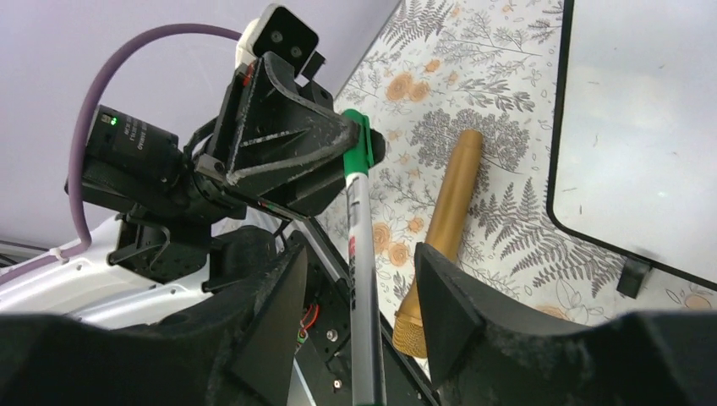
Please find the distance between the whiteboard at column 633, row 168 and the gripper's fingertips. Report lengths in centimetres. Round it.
20 centimetres

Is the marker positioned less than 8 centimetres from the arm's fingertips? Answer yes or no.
yes

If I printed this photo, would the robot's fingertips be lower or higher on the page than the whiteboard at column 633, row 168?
lower

